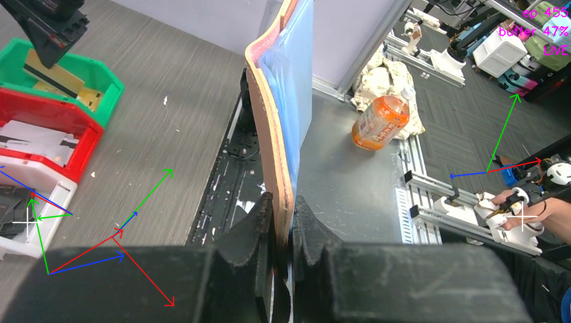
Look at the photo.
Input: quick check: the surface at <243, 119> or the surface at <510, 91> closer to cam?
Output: The surface at <243, 119>.
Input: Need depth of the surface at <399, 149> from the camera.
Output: 892 millimetres.
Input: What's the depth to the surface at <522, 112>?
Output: 3802 millimetres.
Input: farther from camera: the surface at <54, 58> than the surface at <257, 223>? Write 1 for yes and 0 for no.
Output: 1
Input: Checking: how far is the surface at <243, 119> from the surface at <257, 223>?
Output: 592 millimetres.
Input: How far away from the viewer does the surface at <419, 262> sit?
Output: 33 millimetres.
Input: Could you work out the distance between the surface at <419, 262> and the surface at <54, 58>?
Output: 597 millimetres.
